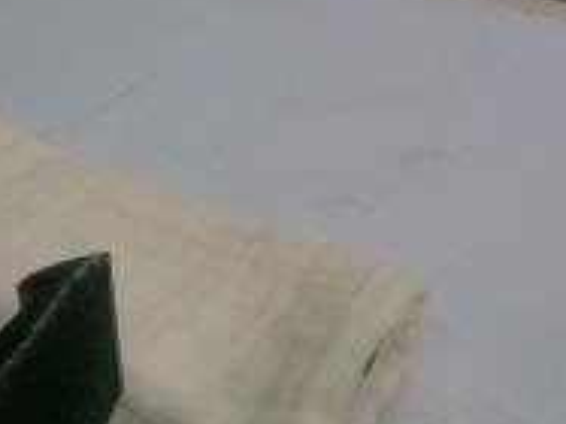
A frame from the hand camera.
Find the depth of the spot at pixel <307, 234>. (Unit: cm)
The camera is 19.8 centimetres from the spot at pixel <307, 234>.

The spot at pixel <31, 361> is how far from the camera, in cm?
I'd estimate 7.3 centimetres.

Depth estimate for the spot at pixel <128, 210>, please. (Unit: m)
The spot at pixel <128, 210> sits about 0.210 metres away.

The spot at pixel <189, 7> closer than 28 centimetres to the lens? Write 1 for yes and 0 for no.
0

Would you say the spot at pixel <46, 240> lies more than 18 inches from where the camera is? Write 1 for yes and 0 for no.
0

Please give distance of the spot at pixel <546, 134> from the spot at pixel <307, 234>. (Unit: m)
Estimated: 0.133 metres.

